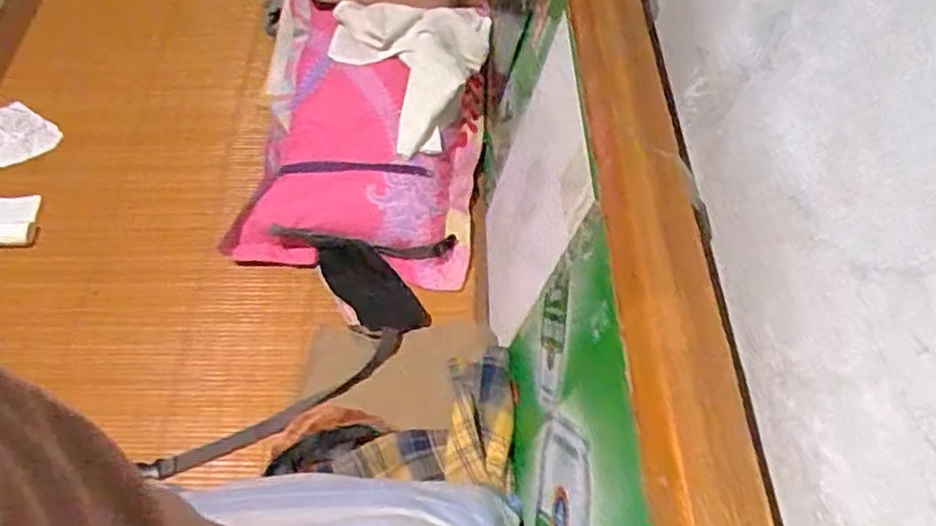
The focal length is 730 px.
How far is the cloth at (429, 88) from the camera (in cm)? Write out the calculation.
Edges: (327, 52), (488, 52)
Actual size ≈ 24.3 cm
Size in the image = 488 − 327 = 161 px
Distance from the camera = focal length × actual size / size in the image = 730 × 24.3 / 161 = 110.2 cm
